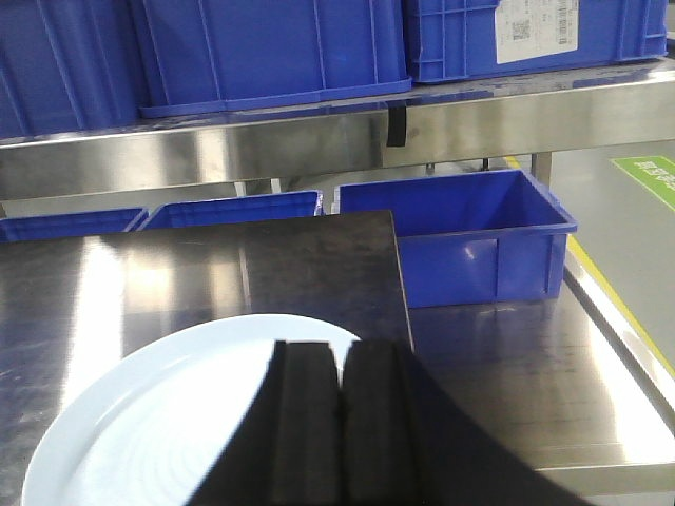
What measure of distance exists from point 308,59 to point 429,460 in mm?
648

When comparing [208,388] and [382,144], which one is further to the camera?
[382,144]

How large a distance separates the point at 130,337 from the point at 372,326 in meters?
0.177

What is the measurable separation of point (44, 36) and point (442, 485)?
25.66 inches

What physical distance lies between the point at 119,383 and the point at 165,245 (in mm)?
230

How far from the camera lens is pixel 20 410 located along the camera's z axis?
1.063 ft

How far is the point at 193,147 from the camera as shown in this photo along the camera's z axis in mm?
526

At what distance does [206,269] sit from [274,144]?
5.59 inches

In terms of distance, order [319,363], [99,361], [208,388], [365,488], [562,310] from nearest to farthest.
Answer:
[365,488] → [319,363] → [208,388] → [99,361] → [562,310]

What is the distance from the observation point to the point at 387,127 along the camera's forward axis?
509mm

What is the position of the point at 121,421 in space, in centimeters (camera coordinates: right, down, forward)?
(-12.2, 10.6, 29.8)

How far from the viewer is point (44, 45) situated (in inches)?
22.70

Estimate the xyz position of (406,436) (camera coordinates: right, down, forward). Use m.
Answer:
(0.011, 0.033, 0.085)

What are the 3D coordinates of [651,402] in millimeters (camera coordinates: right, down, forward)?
(477, 257, 807)

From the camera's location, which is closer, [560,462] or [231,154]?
[231,154]

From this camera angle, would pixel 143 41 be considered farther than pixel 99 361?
Yes

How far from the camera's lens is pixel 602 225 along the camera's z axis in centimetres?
169.2

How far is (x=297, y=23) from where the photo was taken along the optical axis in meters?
0.654

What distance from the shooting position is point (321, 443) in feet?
0.275

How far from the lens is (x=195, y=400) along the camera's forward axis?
0.307 meters

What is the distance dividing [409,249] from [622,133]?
1.870 feet

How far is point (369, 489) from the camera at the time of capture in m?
0.075

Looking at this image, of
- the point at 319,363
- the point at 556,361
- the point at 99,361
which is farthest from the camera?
the point at 556,361
